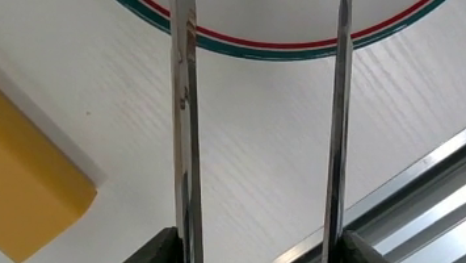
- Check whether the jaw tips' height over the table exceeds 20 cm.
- No.
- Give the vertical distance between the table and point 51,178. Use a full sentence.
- Measured up from the table, point 51,178 is at 2.1 cm.
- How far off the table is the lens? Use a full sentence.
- The lens's height over the table is 23.6 cm.
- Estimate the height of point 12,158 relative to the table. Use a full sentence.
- Relative to the table, the height of point 12,158 is 2.5 cm.
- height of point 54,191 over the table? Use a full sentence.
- Relative to the table, the height of point 54,191 is 2.4 cm.
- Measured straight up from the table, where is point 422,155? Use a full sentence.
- Point 422,155 is 0.0 cm above the table.
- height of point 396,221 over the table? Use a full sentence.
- Measured up from the table, point 396,221 is at 0.0 cm.
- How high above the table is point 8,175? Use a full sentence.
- Measured up from the table, point 8,175 is at 2.6 cm.
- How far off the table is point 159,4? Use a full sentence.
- Point 159,4 is 1.7 cm above the table.
